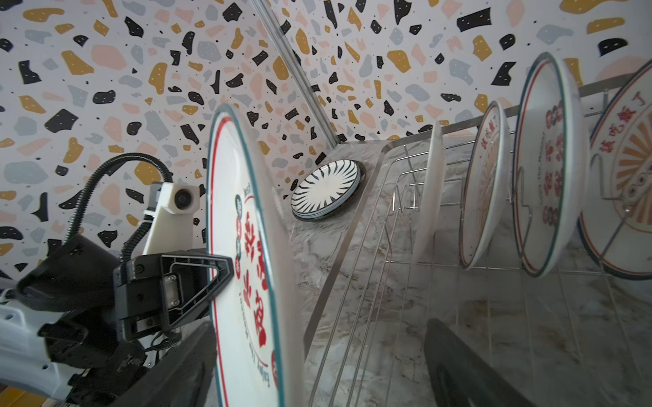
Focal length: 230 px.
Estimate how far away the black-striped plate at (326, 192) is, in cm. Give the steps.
Actual span ~ 21.4 cm
Opposite edges: (293, 215), (360, 163)
Apparent span = sqrt((360 - 293)**2 + (215 - 163)**2) = 85 px
Depth = focal length * actual span / apparent span = 230 * 21.4 / 85 = 57.9 cm
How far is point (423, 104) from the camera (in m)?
0.56
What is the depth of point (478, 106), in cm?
48.0
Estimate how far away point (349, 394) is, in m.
0.28
